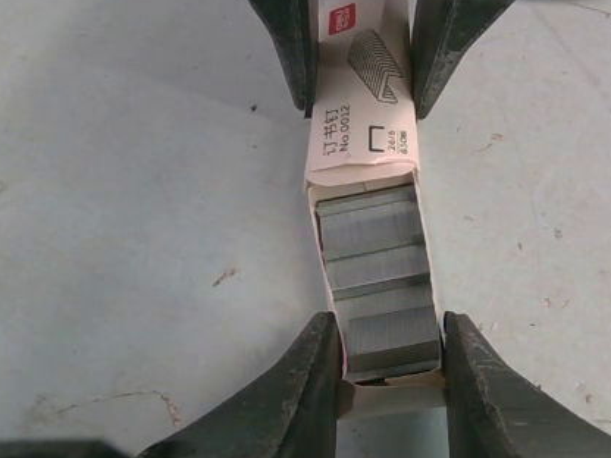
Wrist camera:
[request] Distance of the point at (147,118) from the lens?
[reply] 20.1 cm
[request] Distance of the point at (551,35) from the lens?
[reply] 18.6 cm
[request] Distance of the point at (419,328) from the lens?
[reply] 14.4 cm
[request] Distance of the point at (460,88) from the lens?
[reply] 18.4 cm
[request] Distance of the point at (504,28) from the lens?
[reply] 19.0 cm
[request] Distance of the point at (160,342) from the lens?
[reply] 17.0 cm
